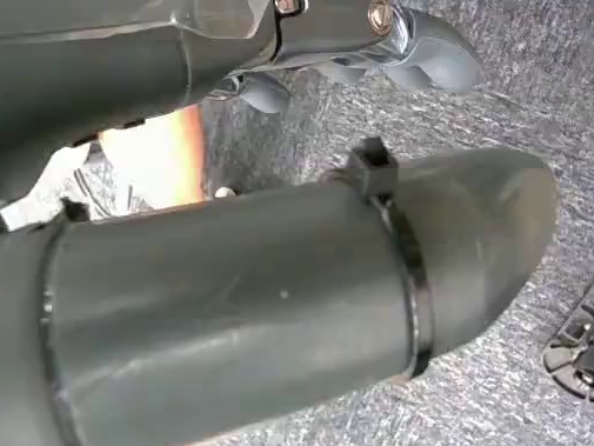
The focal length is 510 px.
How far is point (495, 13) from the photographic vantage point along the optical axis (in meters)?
0.59

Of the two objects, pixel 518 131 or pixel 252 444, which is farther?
pixel 252 444

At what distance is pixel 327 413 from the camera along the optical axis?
93.5cm

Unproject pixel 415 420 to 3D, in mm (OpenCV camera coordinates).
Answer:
(199, 329, 830)

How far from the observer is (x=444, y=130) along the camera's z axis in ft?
2.20

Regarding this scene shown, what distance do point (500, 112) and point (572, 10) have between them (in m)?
0.14

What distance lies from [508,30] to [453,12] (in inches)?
3.01

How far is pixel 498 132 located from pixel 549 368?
1.078 feet

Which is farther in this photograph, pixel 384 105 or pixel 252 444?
pixel 252 444

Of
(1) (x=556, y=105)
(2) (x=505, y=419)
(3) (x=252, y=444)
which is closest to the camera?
(1) (x=556, y=105)

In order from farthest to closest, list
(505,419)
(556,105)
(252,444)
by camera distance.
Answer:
(252,444) → (505,419) → (556,105)

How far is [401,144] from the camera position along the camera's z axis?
0.71 meters

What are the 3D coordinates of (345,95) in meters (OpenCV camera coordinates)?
(0.073, -0.191, 0.748)

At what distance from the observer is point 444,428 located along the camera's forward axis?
0.80m

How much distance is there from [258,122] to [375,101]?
0.725 feet

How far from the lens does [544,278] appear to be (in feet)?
2.11

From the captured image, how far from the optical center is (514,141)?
620 mm

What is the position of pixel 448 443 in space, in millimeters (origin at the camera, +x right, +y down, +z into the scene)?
(247, 358, 805)

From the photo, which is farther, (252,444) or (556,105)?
(252,444)

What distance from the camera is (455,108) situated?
654 millimetres

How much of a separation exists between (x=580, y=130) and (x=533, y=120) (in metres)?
0.06

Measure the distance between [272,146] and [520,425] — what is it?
0.58 m

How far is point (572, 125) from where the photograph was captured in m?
0.57
